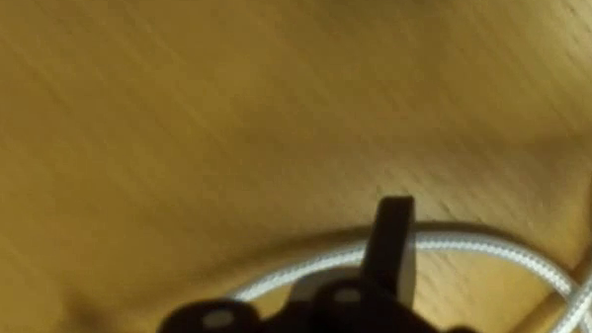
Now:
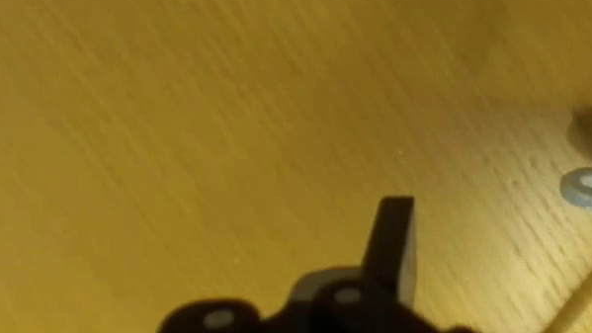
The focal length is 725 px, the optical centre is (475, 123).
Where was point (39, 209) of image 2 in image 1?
out of view
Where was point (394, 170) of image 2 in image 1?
out of view
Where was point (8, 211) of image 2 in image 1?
out of view
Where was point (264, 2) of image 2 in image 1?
out of view
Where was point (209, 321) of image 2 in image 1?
on the gripper
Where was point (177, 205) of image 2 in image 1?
out of view
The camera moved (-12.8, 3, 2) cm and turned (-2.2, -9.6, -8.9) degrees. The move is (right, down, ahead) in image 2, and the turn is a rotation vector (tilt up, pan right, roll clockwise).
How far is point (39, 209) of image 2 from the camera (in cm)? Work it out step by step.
Same point in image 1: out of view, so can't triangulate
Depth ≈ 27.1 cm
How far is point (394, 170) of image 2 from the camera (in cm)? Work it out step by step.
Same point in image 1: out of view, so can't triangulate
Depth ≈ 24.2 cm
